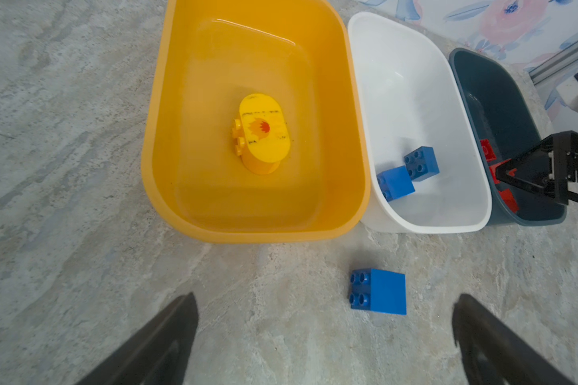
If the gripper pushed the blue brick at (395, 183) sideways away from itself, which way would the blue brick at (395, 183) slide, right or left, from the camera's view? Right
In standard image coordinates, is the x value of the blue block at (377, 294) less than half the image width? No
The blue block at (377, 294) should sit in the middle of the final image. Adding canvas is not allowed, only trimming: which side, left or right? Left
